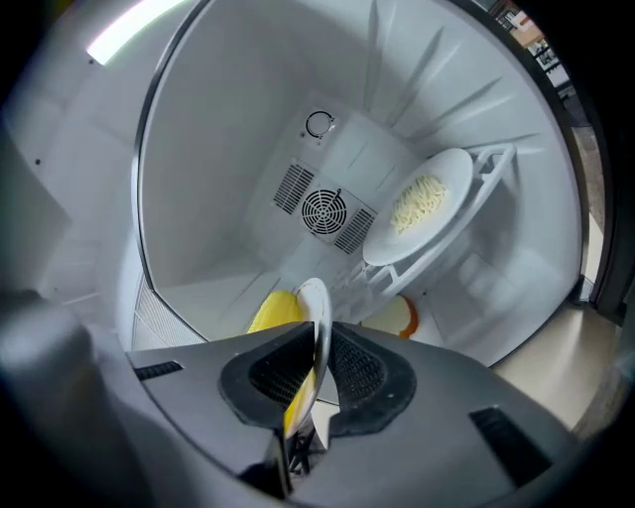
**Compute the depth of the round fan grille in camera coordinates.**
0.248 m.

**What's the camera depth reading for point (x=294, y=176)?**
0.245 m.

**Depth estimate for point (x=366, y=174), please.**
0.218 m.

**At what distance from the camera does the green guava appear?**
I can't find the green guava in this picture.

